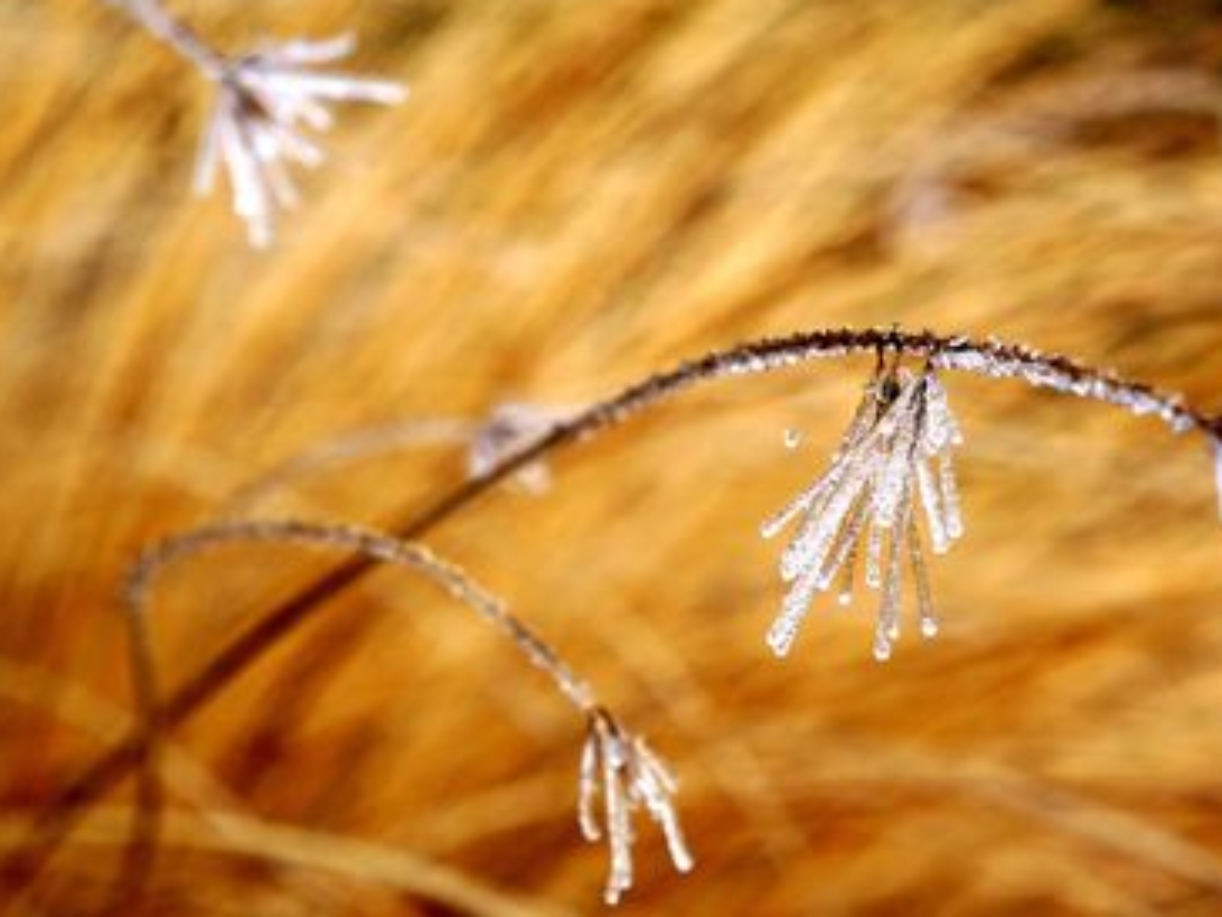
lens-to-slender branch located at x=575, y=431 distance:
9 in
